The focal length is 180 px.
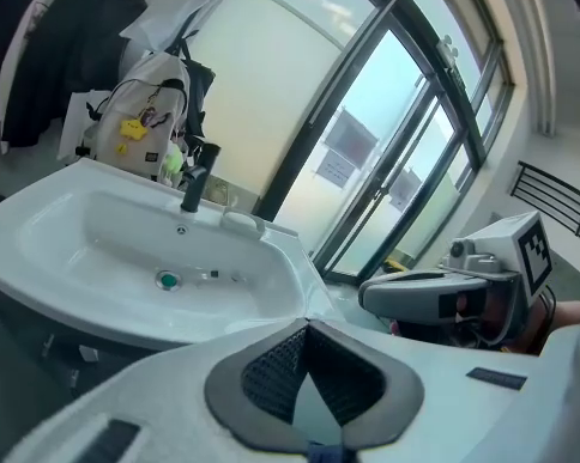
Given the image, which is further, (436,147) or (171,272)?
(436,147)

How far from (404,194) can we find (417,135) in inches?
25.06

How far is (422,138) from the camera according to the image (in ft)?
4.69

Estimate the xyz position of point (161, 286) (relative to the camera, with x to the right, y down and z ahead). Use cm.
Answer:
(-28.7, 12.1, 35.3)

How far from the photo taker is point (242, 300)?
17.08 inches

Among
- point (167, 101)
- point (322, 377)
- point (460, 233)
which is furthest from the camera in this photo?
point (460, 233)

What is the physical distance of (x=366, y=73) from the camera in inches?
40.58

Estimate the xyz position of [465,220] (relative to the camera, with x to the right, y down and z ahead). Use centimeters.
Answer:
(261.6, -16.3, 200.9)

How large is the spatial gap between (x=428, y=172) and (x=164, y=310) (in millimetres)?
2445

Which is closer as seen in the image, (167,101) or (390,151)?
(167,101)

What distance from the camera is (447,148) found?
62.72 inches

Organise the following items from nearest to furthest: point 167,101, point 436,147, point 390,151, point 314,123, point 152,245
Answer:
point 152,245, point 167,101, point 314,123, point 390,151, point 436,147

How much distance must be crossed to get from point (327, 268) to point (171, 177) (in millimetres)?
1647

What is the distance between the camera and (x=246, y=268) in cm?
49.0

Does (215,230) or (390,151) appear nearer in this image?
(215,230)

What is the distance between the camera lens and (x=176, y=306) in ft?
1.11

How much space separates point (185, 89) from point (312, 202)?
1168mm

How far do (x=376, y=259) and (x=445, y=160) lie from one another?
4.920ft

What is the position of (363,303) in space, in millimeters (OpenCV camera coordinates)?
(61, 61, 138)

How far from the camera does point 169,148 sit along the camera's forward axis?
492mm

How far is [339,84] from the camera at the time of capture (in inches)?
39.64

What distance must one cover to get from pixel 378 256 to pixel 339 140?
4.916 ft

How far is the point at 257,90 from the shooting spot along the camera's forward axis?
0.95m
